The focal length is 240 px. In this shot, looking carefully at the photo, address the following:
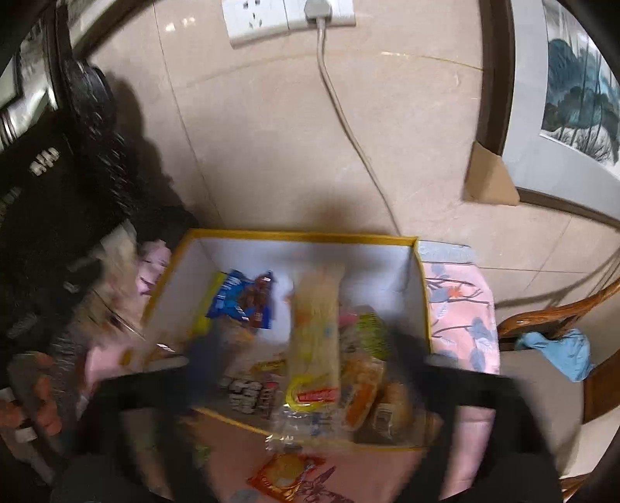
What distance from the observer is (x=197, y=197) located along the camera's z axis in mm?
463

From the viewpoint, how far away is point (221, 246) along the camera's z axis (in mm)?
351

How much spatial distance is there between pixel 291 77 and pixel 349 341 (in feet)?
1.165

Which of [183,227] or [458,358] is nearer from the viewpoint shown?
[458,358]

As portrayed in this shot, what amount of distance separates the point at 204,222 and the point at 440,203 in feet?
1.625

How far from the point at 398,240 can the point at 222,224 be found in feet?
1.260

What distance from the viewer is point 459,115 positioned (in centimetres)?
24.3

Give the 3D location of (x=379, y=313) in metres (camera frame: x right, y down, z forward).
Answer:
(0.106, 0.088, 0.331)

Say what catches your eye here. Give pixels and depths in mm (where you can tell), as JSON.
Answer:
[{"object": "orange packet", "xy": [285, 474]}, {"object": "pink cloth", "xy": [460, 309], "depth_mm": 314}, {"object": "yellow box", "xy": [302, 236], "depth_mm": 303}, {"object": "socket", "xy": [291, 14]}, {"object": "wooden chair", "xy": [554, 321]}, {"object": "long yellow-green snack bar packet", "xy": [316, 332]}]

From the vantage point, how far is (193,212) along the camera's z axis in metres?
0.499

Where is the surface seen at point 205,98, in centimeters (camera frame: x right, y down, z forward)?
(-16.1, -24.7, 29.5)

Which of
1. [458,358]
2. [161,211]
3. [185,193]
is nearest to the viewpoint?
[458,358]

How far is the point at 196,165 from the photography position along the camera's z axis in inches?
15.74

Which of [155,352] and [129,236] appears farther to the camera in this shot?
[129,236]

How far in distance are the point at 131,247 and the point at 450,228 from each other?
26.05 inches

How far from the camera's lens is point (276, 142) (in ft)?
1.130

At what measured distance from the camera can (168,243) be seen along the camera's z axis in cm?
45.6

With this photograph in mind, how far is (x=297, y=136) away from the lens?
33.0 centimetres
